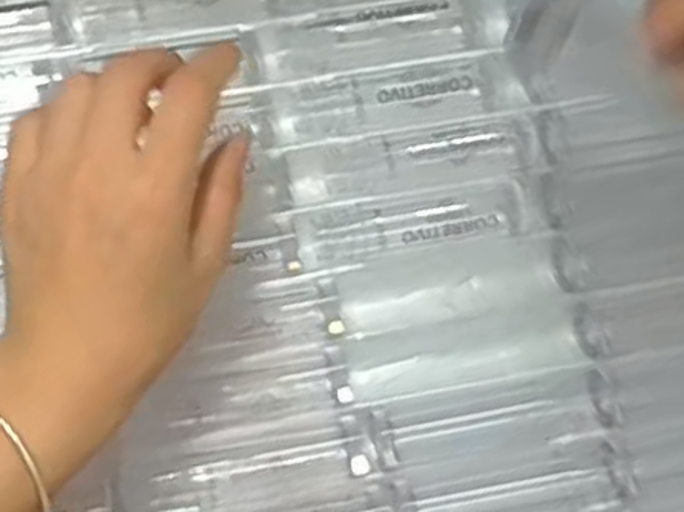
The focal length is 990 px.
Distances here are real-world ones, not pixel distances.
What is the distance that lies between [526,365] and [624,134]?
11.1cm

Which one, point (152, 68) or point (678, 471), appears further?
point (678, 471)

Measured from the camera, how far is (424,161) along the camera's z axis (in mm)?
428

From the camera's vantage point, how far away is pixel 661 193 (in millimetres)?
453

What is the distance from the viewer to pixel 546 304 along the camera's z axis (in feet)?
1.47

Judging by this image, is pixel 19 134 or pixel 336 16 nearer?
pixel 19 134

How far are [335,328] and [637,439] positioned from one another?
13.5cm

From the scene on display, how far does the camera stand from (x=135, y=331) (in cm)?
30.7

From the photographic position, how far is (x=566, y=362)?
1.432ft

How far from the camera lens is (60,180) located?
306mm

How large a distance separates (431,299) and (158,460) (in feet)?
0.44

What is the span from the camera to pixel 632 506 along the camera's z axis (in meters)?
0.43

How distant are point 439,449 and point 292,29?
0.19 metres

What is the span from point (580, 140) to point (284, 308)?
0.15m

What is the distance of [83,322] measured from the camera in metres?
0.30

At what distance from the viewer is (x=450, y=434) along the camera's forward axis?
0.42 meters

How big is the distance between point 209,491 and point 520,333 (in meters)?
0.15

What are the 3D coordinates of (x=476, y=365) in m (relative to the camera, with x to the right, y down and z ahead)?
(0.056, 0.047, 0.436)

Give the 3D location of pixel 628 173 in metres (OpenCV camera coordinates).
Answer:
(0.123, -0.036, 0.451)

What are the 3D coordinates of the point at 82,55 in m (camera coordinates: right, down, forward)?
(-0.113, -0.087, 0.419)
